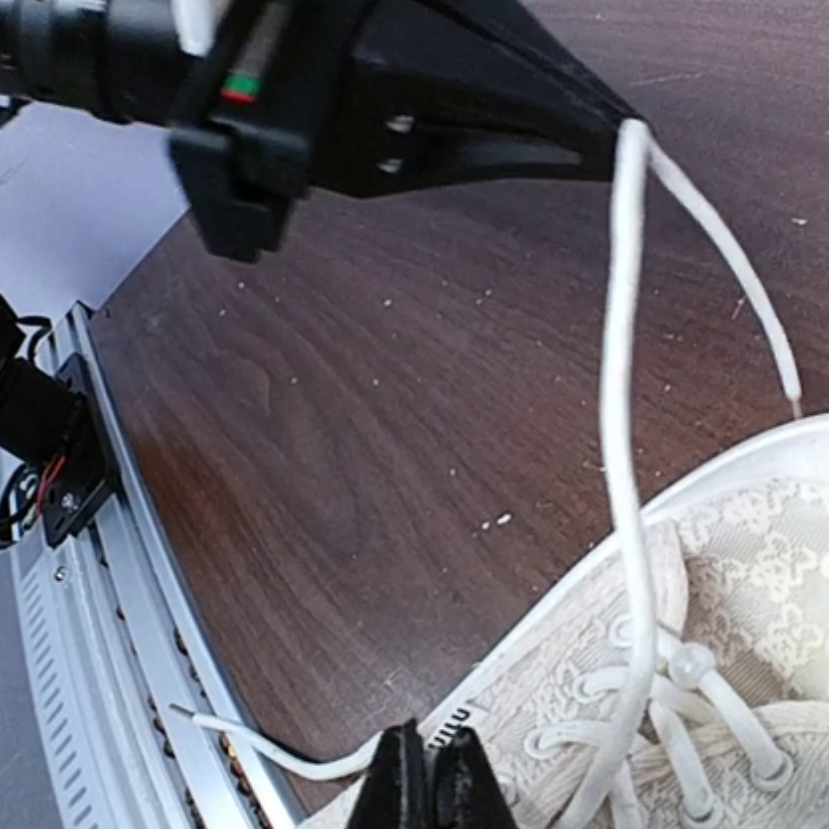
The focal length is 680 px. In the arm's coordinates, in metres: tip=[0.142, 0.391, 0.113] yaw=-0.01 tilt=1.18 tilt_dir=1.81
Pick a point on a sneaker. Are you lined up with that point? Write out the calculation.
Sneaker: pixel (754, 655)
Where the gripper would land if it went straight down: (536, 777)
Error right in the picture ≈ 0.045 m
Error up in the picture ≈ 0.022 m
Picture right, in the arm's axes = (cos(yaw), sin(yaw)) = (cos(-0.01), sin(-0.01)) = (1.000, -0.010)
Picture up, in the arm's axes = (-sin(yaw), cos(yaw)) = (0.010, 1.000)
Move = error right · picture right + error up · picture up = 0.045 · (1.000, -0.010) + 0.022 · (0.010, 1.000) = (0.045, 0.022) m
Goal = tip + move = (0.142, 0.391) + (0.045, 0.022) = (0.187, 0.413) m
Distance to move = √(0.045² + 0.022²) = 0.050 m
Lined up (within 0.02 m)? 0.050 ≥ 0.02, so no
